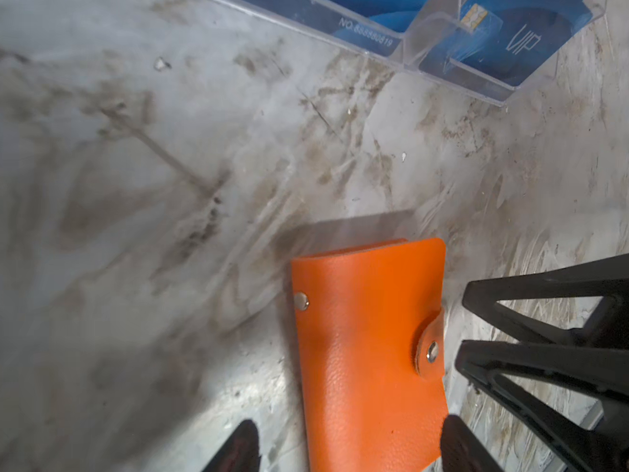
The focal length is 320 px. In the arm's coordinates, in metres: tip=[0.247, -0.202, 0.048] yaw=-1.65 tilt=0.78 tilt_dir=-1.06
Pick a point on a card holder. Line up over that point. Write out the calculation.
Card holder: at (368, 366)
Spot straight below the gripper: (281, 391)
Error right in the picture ≈ 0.030 m
Error up in the picture ≈ 0.006 m
Picture right, in the arm's axes = (cos(yaw), sin(yaw)) = (cos(-1.65), sin(-1.65)) = (-0.079, -0.997)
Picture up, in the arm's axes = (-sin(yaw), cos(yaw)) = (0.997, -0.079)
Move = error right × picture right + error up × picture up = 0.030 × (-0.079, -0.997) + 0.006 × (0.997, -0.079) = (0.004, -0.030) m
Goal = tip + move = (0.247, -0.202) + (0.004, -0.030) = (0.251, -0.232) m
Distance to move = √(0.004² + (-0.030)²) = 0.030 m
Lined up already (within 0.02 m)? 0.030 ≥ 0.02, so no
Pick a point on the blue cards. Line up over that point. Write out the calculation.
Blue cards: at (516, 28)
Spot straight below the gripper: (281, 391)
Error right in the picture ≈ 0.107 m
Error up in the picture ≈ 0.149 m
Picture right, in the arm's axes = (cos(yaw), sin(yaw)) = (cos(-1.65), sin(-1.65)) = (-0.079, -0.997)
Picture up, in the arm's axes = (-sin(yaw), cos(yaw)) = (0.997, -0.079)
Move = error right × picture right + error up × picture up = 0.107 × (-0.079, -0.997) + 0.149 × (0.997, -0.079) = (0.140, -0.118) m
Goal = tip + move = (0.247, -0.202) + (0.140, -0.118) = (0.387, -0.320) m
Distance to move = √(0.140² + (-0.118)²) = 0.183 m
Lined up already (within 0.02 m)? 0.183 ≥ 0.02, so no
